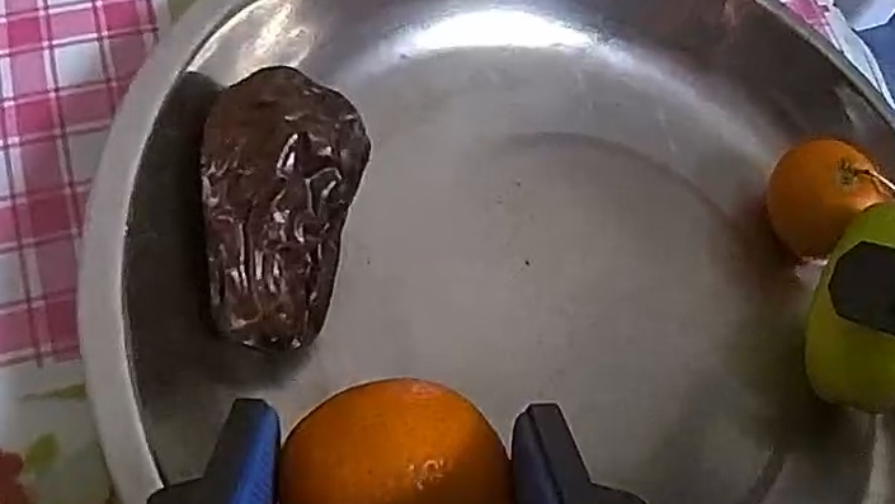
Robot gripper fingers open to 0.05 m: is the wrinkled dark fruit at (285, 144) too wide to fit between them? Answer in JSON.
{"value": false}
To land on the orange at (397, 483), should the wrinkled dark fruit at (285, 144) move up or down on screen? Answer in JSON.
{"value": "down"}
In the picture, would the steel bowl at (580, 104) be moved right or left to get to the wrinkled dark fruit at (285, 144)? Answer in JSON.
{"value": "left"}
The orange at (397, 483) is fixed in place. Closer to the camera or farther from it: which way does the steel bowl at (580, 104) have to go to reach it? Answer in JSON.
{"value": "closer"}
